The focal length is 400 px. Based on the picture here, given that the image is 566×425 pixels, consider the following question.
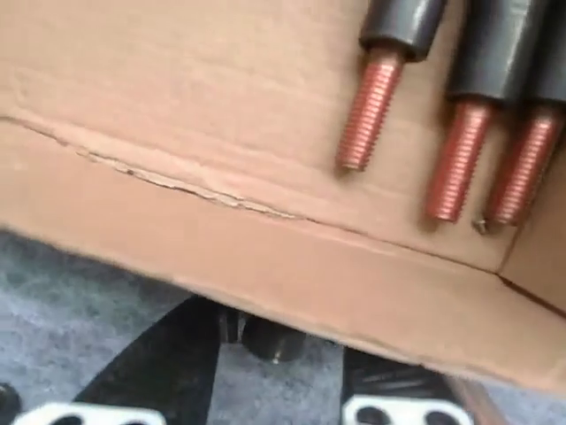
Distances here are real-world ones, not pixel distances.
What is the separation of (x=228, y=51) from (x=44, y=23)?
54 mm

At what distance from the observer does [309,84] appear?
0.111 metres

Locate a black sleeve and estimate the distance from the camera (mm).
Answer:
[266,336], 106 mm

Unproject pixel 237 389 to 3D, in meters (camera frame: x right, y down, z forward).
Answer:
(-0.013, 0.059, 0.130)

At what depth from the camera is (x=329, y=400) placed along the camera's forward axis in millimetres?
129

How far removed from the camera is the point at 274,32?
4.29 inches

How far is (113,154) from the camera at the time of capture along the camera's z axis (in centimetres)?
11.5

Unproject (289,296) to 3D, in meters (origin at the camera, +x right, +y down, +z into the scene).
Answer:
(0.002, 0.016, 0.071)

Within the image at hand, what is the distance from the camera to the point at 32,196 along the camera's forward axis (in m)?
0.081

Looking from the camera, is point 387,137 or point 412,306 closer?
point 412,306

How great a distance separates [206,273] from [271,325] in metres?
0.041

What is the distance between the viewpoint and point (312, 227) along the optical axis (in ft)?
0.380

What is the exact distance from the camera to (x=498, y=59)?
94 millimetres

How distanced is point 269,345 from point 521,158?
82 mm

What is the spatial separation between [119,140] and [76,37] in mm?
31

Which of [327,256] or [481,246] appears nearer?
[327,256]

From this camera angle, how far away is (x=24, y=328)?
13.1cm
